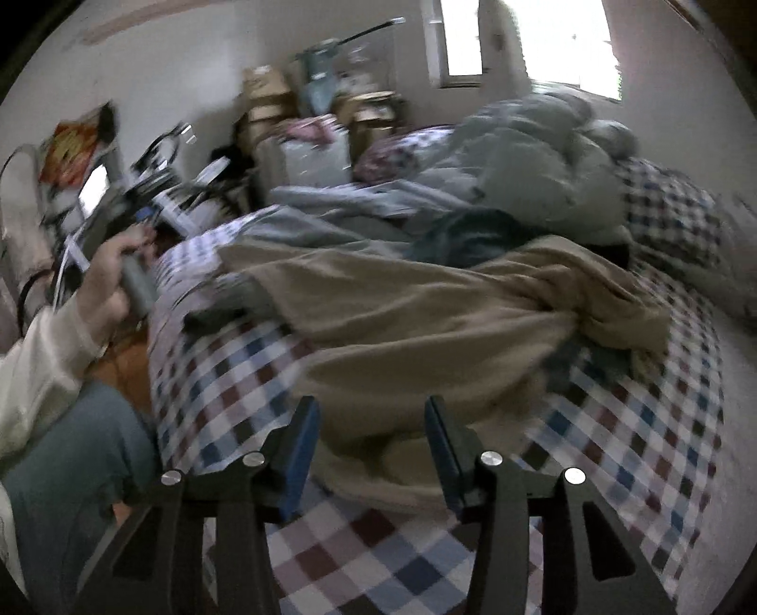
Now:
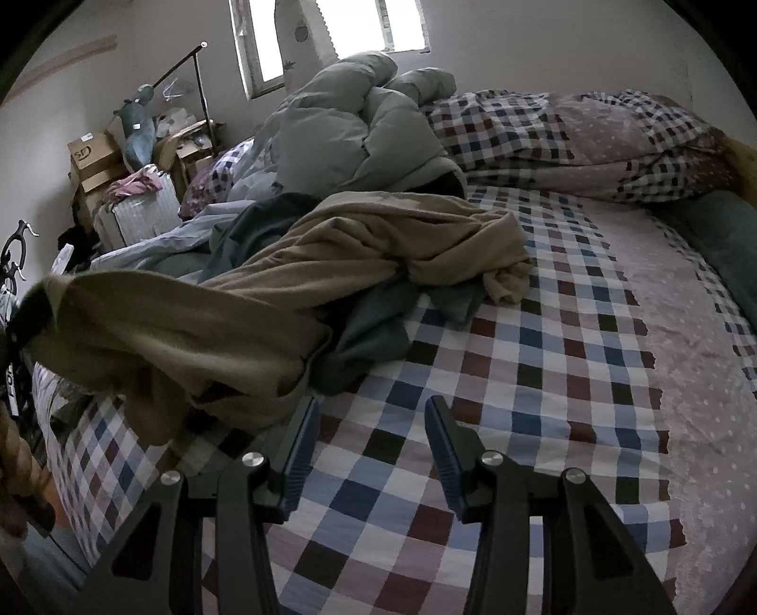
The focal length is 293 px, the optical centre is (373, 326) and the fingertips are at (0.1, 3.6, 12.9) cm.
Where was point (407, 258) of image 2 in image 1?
[589, 314]
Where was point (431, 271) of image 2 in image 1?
[599, 331]
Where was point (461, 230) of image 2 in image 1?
[632, 309]
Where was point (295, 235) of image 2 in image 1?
[524, 263]
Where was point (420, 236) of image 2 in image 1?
[603, 302]
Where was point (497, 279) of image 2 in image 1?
[641, 359]
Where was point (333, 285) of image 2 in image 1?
[547, 321]
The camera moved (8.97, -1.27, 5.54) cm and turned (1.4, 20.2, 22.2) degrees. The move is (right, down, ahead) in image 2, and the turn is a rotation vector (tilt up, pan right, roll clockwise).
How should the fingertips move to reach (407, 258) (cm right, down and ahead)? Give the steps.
Same point in image 1: (589, 314)
Lens distortion: too large to triangulate
Depth: about 30.2 cm
Right of the camera: about 3.6 cm
Down from the camera: about -7.3 cm
From the fingertips = (right, down, depth) - fingertips = (3.6, -7.3, 30.2) - (0.1, 3.6, 12.9) = (3.5, -10.9, 17.3) cm
Between the fingers? no
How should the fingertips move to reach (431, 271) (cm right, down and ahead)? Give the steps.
Same point in image 1: (599, 331)
Lens distortion: too large to triangulate
Depth: about 30.0 cm
Right of the camera: about 6.2 cm
Down from the camera: about -5.9 cm
From the fingertips = (right, down, depth) - fingertips = (6.2, -5.9, 30.0) - (0.1, 3.6, 12.9) = (6.1, -9.5, 17.1) cm
Between the fingers? no
